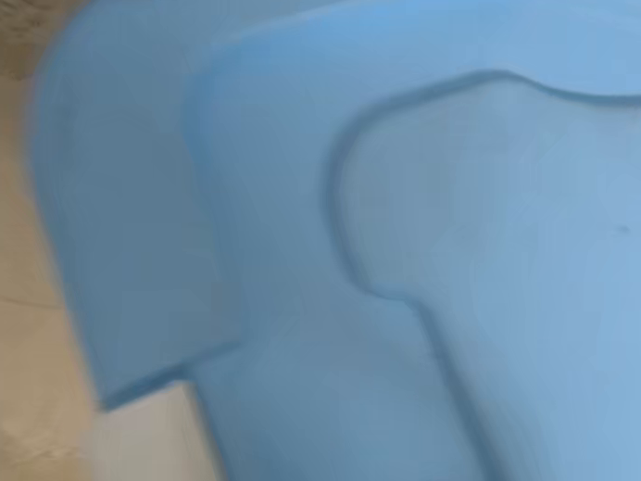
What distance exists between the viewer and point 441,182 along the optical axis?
0.123 metres

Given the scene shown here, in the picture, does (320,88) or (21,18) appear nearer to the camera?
(320,88)

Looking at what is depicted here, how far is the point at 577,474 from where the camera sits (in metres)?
0.109

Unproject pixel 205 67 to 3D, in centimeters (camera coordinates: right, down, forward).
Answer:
(-1.9, -2.9, 12.8)

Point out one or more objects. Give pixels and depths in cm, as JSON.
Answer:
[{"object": "blue lid", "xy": [609, 133], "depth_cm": 12.7}]

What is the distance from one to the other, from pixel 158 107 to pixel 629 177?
9.3 cm

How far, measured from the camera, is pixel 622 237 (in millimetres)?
121

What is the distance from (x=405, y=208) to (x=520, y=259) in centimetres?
2.5

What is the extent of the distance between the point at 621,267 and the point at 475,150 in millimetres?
38

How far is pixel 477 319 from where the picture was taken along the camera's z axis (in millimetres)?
117

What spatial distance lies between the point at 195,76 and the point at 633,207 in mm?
89

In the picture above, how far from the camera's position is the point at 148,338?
0.117 metres

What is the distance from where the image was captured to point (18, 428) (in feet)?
0.951

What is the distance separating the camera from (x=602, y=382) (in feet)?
0.371

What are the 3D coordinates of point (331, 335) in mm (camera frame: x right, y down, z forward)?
(3, 16, 116)

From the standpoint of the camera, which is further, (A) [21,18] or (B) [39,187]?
(A) [21,18]

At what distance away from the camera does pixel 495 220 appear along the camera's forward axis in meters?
0.121
